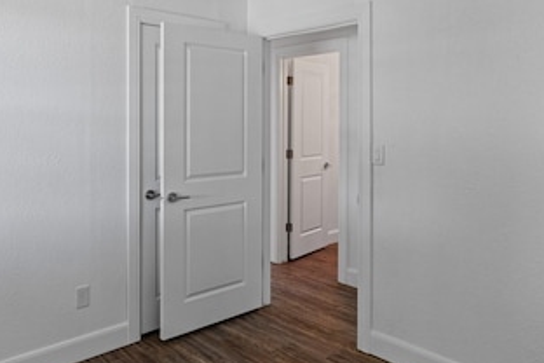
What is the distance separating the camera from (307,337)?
11.0 ft

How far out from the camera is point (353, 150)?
13.5 feet

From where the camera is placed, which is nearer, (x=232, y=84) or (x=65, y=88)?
(x=65, y=88)

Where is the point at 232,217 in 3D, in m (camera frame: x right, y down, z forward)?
(-0.29, 0.24, 3.53)

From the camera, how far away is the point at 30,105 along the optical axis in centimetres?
262

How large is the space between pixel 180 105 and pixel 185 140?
23 cm

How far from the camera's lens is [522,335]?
2.52m

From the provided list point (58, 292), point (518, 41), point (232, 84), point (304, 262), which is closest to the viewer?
point (518, 41)

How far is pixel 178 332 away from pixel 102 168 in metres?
1.18

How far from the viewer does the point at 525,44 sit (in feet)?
7.76

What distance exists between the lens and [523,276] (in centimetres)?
248

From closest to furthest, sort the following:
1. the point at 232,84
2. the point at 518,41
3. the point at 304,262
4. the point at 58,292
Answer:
the point at 518,41, the point at 58,292, the point at 232,84, the point at 304,262

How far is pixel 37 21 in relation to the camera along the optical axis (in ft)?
8.53

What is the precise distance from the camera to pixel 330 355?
10.2 ft

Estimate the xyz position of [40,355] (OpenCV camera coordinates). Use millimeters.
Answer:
(-1306, 962, 2789)

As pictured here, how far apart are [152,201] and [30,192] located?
80 centimetres

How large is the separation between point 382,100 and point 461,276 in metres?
1.06

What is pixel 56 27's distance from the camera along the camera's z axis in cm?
267

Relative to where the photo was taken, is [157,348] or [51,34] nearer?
[51,34]

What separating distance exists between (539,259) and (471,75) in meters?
0.94

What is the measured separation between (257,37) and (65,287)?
2.08 metres

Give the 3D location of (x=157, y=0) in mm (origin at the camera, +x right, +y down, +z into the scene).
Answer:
(-761, -1201, 3103)

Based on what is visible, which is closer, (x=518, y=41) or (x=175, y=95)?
(x=518, y=41)
